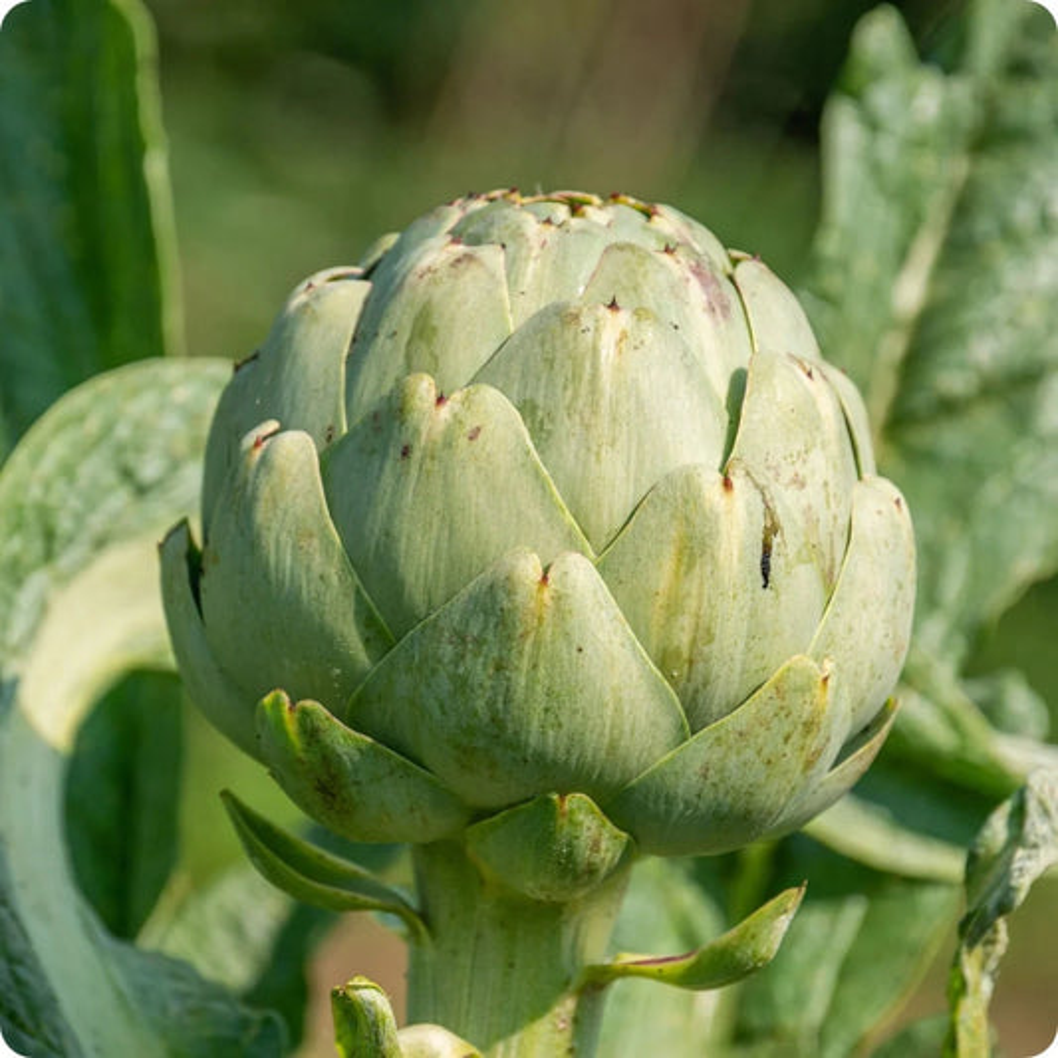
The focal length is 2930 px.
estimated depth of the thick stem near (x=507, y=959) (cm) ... 43.1
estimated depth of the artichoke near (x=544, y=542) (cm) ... 39.9
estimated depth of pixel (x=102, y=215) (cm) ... 54.2
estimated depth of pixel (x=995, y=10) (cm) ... 57.4
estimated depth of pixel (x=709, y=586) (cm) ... 40.1
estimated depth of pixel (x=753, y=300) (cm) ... 42.8
